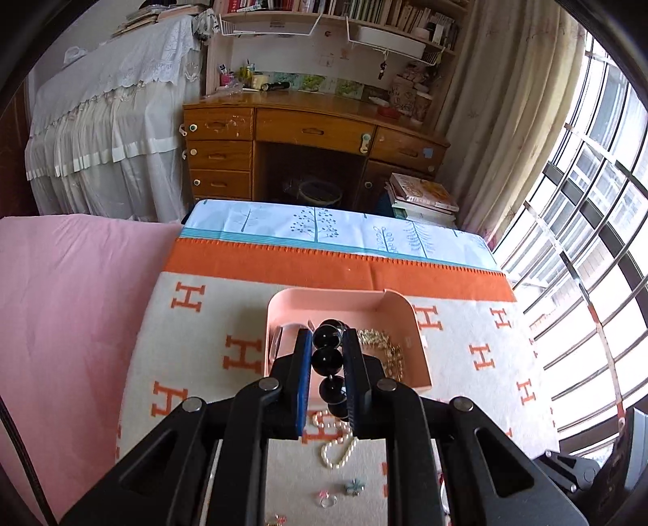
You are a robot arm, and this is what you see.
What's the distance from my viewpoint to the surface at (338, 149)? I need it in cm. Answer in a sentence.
Looking through the camera, the surface at (338, 149) is about 95.4 cm away.
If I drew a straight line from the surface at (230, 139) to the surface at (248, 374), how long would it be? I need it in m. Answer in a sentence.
The distance from the surface at (230, 139) to the surface at (248, 374) is 1.011 m.
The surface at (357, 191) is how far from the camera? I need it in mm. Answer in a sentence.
The depth of the surface at (357, 191) is 1120 mm.
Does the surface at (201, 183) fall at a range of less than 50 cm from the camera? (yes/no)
no
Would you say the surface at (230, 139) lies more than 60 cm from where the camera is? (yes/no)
yes
